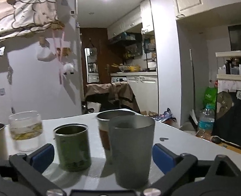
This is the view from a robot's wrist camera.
Operator: What distance is the grey cup seen at (131, 151) from the camera at?
Robot: 22cm
Operator: When you look at this picture and think about how far things are from the camera, which would you say is nearer, the spot at pixel (188, 147) or the green tin cup seen at (72, 148)?
Robot: The green tin cup seen at (72, 148)
Operator: the depth at the spot at pixel (63, 111)?
Robot: 129cm
Operator: How far does the camera sit from the spot at pixel (93, 64)?
Robot: 353cm
Operator: How far from the camera would you say the spot at pixel (188, 40) is?
Robot: 169cm
Operator: What's the depth of the spot at pixel (201, 115) in this frame?
Robot: 153cm
